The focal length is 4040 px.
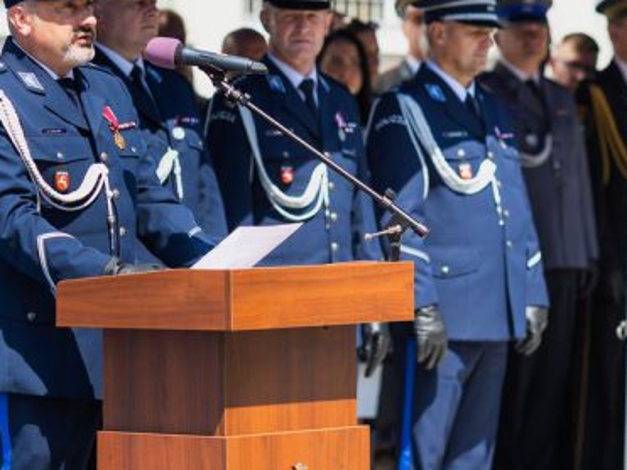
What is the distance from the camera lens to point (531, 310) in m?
13.7

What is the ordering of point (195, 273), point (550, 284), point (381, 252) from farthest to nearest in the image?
point (550, 284) → point (381, 252) → point (195, 273)

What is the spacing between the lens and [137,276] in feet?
29.9

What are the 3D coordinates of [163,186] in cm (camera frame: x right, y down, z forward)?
(-41, -13, 1109)

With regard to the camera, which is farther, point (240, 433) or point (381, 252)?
point (381, 252)

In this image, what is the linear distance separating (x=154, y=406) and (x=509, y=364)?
25.8 feet

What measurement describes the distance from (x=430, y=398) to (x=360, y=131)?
0.90m

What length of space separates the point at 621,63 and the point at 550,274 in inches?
53.9

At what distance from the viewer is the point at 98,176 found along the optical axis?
34.4 ft

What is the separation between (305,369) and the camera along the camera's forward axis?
372 inches

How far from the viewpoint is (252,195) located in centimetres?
1276

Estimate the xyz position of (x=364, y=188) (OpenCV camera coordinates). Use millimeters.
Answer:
(119, -109, 9469)

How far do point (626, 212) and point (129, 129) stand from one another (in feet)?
21.7

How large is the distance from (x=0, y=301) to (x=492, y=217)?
341cm

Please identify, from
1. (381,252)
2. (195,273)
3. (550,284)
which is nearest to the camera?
(195,273)

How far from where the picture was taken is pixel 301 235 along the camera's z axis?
1279 cm

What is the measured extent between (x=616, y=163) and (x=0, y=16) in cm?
1309

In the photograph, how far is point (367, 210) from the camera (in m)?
13.2

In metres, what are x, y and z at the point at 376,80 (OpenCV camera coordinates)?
(0.29, -0.71, 18.58)

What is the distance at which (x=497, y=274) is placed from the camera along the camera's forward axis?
1344 cm

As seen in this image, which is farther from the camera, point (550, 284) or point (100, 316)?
point (550, 284)

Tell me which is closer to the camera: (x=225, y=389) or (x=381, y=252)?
(x=225, y=389)

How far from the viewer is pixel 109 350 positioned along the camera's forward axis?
31.3 feet
